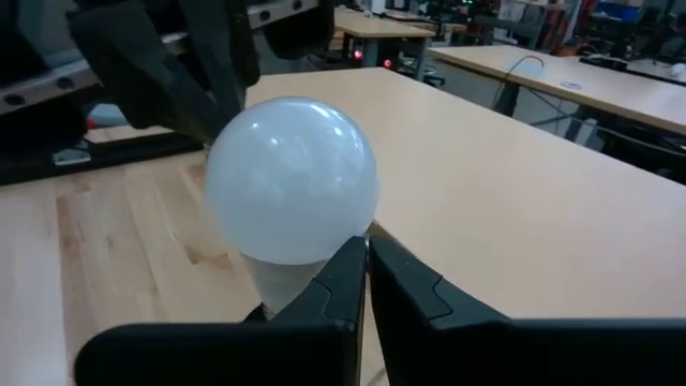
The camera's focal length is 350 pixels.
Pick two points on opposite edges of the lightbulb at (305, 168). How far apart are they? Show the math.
Actual span ~ 5.5 cm
Edges: (229, 240), (354, 123)
Span in the image = sqrt((354 - 229)**2 + (240 - 123)**2) = 171 px
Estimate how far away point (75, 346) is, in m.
0.348
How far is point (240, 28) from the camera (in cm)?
16.5
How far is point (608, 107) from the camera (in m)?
1.141
